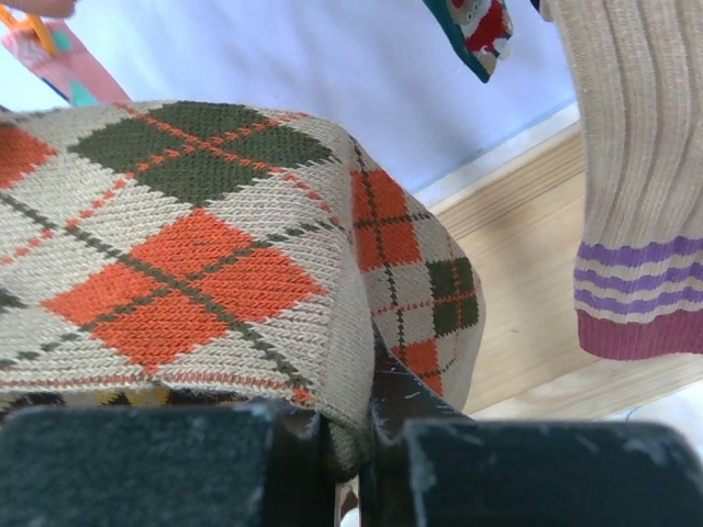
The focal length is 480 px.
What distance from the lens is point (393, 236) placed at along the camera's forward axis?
14.9cm

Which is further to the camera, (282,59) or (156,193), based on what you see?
(282,59)

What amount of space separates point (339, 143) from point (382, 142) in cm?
47.9

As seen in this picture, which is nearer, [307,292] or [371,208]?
[307,292]

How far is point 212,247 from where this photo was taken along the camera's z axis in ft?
0.30

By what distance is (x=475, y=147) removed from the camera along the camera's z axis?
1.934ft

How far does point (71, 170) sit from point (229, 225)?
0.04 meters

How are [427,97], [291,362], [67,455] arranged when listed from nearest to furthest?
[67,455] < [291,362] < [427,97]

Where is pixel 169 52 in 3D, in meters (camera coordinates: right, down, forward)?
(-0.188, -0.218, 0.486)

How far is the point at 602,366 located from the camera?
307 millimetres

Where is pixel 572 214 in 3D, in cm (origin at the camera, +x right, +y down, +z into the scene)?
(20.6, -4.5, 44.0)

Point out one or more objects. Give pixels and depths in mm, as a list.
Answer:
- orange-green argyle sock [174,275]: 90 mm

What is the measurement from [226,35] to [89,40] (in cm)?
13.5

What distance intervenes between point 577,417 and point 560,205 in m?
0.21

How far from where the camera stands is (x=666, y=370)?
0.30 metres

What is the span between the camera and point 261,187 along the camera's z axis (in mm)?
99

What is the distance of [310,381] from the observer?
3.13 inches

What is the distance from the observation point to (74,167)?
0.11 metres
